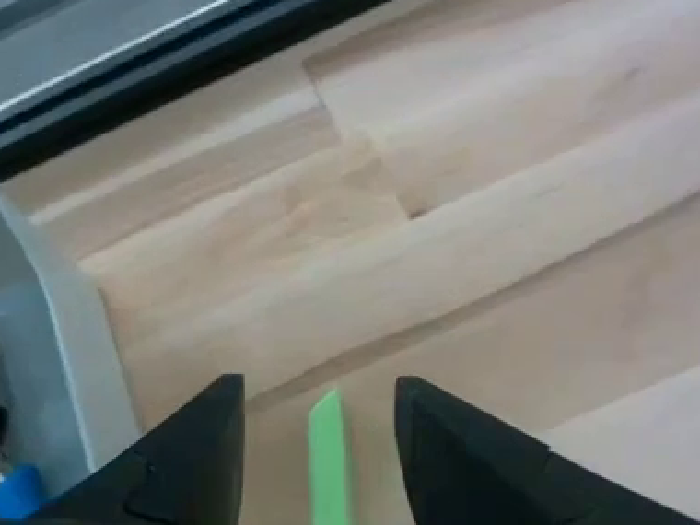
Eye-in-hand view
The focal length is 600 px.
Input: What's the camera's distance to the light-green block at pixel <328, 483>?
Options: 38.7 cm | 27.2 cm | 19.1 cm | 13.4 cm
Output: 19.1 cm
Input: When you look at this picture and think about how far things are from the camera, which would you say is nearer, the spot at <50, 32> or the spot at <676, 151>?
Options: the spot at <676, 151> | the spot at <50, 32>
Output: the spot at <676, 151>
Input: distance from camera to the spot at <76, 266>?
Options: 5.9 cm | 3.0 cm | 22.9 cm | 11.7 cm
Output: 22.9 cm
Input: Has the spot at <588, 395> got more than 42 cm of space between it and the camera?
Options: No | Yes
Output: No
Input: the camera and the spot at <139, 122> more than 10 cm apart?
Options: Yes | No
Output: Yes
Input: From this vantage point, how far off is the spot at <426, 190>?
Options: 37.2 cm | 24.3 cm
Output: 24.3 cm
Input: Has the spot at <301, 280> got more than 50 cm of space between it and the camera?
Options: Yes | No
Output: No
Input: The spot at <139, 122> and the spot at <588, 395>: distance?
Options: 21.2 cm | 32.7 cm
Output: 21.2 cm
